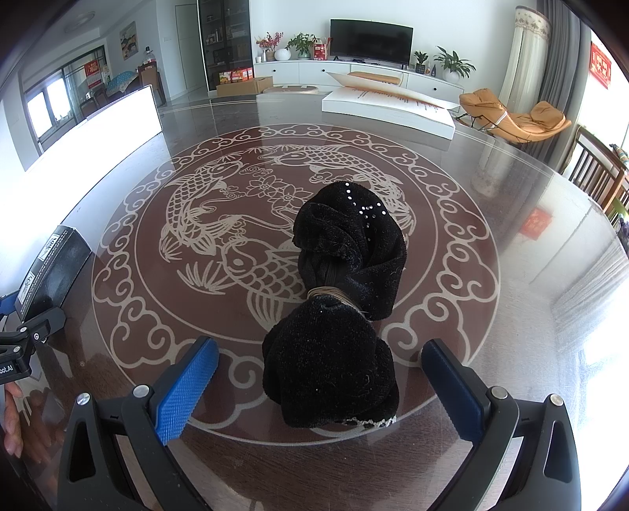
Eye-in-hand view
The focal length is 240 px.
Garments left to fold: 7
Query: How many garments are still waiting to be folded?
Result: 7 garments
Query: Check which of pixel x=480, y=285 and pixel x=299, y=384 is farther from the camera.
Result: Pixel x=480, y=285
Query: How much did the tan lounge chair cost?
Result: I can't tell what the chair cost, since nothing in the photo shows its price.
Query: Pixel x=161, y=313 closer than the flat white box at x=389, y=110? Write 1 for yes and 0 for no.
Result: 1
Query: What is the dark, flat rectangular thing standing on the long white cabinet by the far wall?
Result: It is a television.
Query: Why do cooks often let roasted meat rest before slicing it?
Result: Resting helps the meat hold on to its juices, so less runs out when it is cut.
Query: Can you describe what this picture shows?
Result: A gripper's two fingers reach toward a bundle of black fabric tied in the middle, lying on a round-patterned tabletop in a bright living room.
